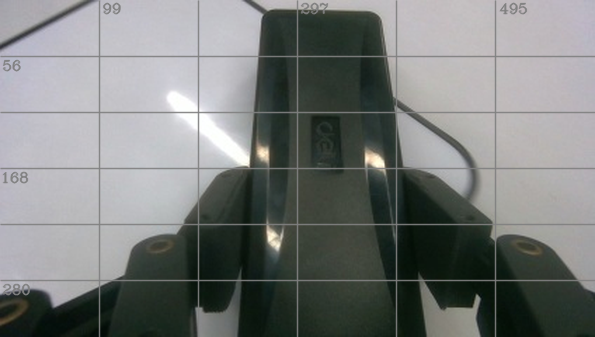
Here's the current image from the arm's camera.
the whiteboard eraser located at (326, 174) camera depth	8.5 cm
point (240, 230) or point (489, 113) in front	point (240, 230)
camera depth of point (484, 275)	6.4 cm
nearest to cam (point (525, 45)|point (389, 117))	point (389, 117)
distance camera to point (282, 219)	8.0 cm
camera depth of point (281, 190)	8.3 cm
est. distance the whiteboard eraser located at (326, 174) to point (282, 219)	1.7 cm
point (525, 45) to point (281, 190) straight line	19.0 cm
